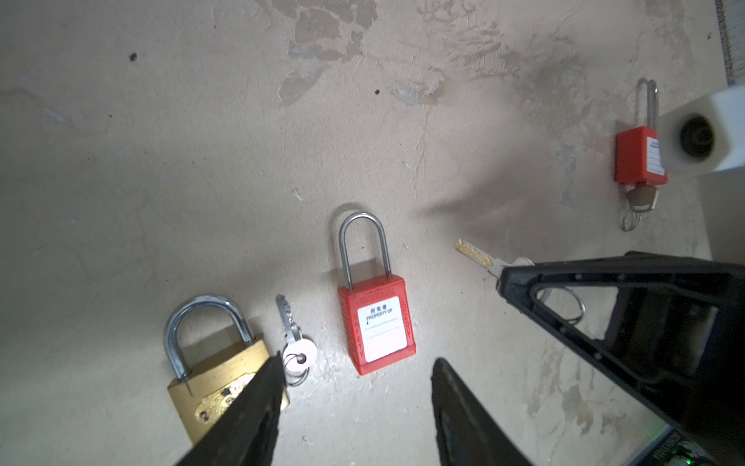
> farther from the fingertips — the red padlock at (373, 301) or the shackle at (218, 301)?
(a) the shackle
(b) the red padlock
(a) the shackle
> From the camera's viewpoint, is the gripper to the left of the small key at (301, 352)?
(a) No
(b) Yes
(a) No
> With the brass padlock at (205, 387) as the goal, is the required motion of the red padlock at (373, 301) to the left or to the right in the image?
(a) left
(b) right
(a) left
